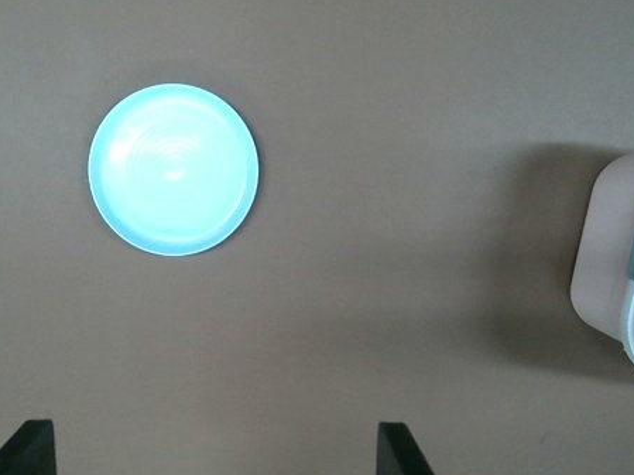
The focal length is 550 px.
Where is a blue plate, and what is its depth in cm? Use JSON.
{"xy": [171, 156], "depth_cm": 60.4}
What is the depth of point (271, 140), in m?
0.607
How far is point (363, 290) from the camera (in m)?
0.624
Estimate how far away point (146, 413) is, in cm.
64.4
